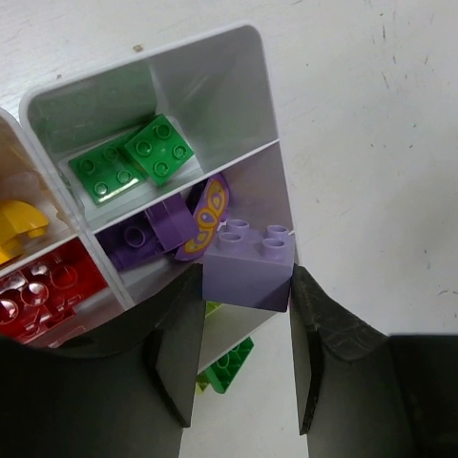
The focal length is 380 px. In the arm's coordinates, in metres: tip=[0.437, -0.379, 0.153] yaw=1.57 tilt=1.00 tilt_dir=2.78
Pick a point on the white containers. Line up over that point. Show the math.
White containers: pixel (266, 157)
Going straight down, the gripper lands at: (247, 274)
Offset right in the image ≈ 0.028 m
Offset up in the image ≈ 0.056 m
Image right, in the arm's axes = (cos(yaw), sin(yaw)) = (cos(1.57), sin(1.57)) = (0.001, 1.000)
Image up, in the arm's axes = (-sin(yaw), cos(yaw)) = (-1.000, 0.001)
Move = offset right × image right + offset up × image up = 0.028 × (0.001, 1.000) + 0.056 × (-1.000, 0.001) = (-0.056, 0.028) m
Target = tip + move = (0.437, -0.379) + (-0.056, 0.028) = (0.381, -0.351) m
Length of the move = √((-0.056)² + 0.028²) = 0.063 m
Lined up to begin with (within 0.02 m)? 0.063 ≥ 0.02, so no
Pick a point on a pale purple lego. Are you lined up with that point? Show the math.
Pale purple lego: pixel (248, 265)
Going straight down, the gripper lands at: (247, 274)
Offset right in the image ≈ -0.008 m
Offset up in the image ≈ 0.005 m
Image right, in the arm's axes = (cos(yaw), sin(yaw)) = (cos(1.57), sin(1.57)) = (0.001, 1.000)
Image up, in the arm's axes = (-sin(yaw), cos(yaw)) = (-1.000, 0.001)
Move = offset right × image right + offset up × image up = -0.008 × (0.001, 1.000) + 0.005 × (-1.000, 0.001) = (-0.005, -0.008) m
Target = tip + move = (0.437, -0.379) + (-0.005, -0.008) = (0.432, -0.387) m
Length of the move = √((-0.005)² + (-0.008)²) = 0.009 m
Lined up (within 0.02 m)? 0.009 < 0.02, so yes
